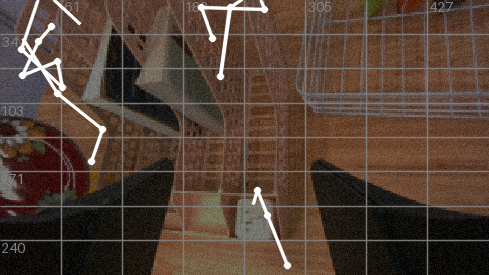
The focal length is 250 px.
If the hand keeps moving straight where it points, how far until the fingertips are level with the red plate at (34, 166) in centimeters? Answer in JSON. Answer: {"answer_cm": 9.4}
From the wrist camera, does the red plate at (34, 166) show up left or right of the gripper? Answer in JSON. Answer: {"answer": "left"}
